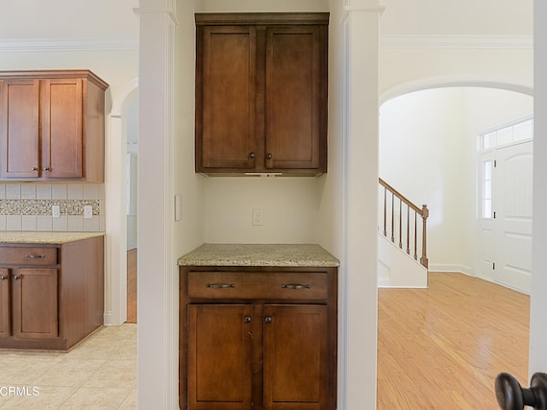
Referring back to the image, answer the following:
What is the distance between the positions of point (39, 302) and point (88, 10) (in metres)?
2.50

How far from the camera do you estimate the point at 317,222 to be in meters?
2.38

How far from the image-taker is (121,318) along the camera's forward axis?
3.27 meters

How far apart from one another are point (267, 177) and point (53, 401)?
6.75 ft

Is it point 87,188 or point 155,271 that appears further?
point 87,188

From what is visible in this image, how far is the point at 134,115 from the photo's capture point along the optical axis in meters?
5.87

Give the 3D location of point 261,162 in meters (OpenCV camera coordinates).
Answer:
(-0.08, -0.27, 2.06)

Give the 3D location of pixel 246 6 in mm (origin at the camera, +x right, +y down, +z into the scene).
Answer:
(-187, -1364, 2191)

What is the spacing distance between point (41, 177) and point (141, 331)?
2114 mm

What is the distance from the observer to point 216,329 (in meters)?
1.76

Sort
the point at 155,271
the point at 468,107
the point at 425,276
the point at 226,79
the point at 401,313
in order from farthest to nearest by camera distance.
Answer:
the point at 468,107 > the point at 425,276 > the point at 401,313 > the point at 226,79 > the point at 155,271

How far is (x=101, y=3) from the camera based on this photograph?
2.56 m

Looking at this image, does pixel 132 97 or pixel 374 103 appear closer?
pixel 374 103

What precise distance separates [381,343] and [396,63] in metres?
2.69

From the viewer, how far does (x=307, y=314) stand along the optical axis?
70.0 inches

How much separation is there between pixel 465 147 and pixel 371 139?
545 cm

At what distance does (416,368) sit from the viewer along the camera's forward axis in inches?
102

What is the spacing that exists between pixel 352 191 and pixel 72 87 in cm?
274

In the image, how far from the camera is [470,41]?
3.21 metres

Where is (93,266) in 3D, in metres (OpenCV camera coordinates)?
(-1.74, 0.60, 3.04)

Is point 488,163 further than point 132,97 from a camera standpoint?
Yes

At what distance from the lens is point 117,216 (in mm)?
3179

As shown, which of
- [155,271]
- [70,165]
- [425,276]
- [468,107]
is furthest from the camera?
[468,107]
